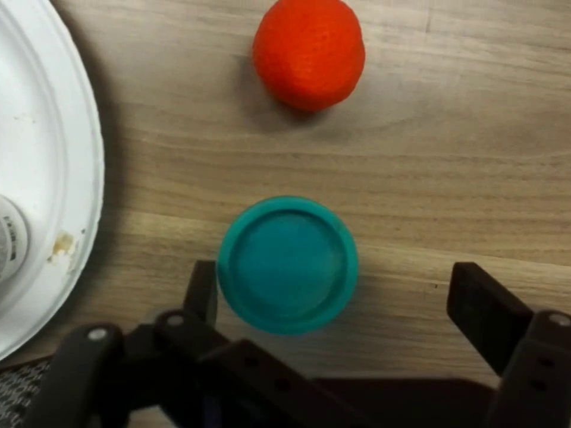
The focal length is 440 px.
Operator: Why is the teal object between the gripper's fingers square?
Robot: It isn't square; it's round.
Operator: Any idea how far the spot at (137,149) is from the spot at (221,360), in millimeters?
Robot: About 136 mm apart.
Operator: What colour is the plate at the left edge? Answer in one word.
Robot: White
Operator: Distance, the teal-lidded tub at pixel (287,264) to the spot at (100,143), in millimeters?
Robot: I get 92 mm.
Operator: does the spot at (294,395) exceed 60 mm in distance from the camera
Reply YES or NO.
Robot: YES
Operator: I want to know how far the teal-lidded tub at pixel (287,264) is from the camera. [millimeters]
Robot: Close to 164 mm.
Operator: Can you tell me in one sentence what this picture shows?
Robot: A black gripper is above a wood-grain surface with a round teal object, a reddish-orange ball-like object and part of a white plate with a small white object on it.
